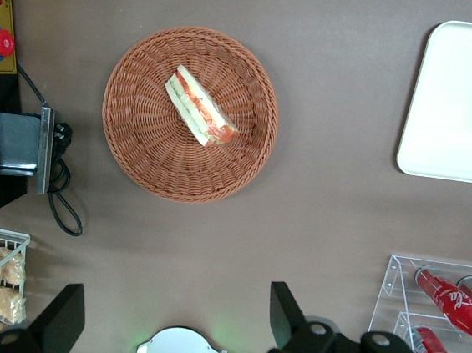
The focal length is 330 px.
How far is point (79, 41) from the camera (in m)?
0.568
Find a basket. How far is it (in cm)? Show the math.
Location: (138, 144)
Edges: (102, 114), (277, 114)
Span in pixels = 277 - 102 = 175 px
True span: about 29.1 cm
Depth = focal length * true span / span in pixels = 330 * 29.1 / 175 = 54.9 cm
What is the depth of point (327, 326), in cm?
10.5
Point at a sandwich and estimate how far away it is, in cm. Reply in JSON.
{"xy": [200, 107], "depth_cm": 48.1}
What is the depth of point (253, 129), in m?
0.577
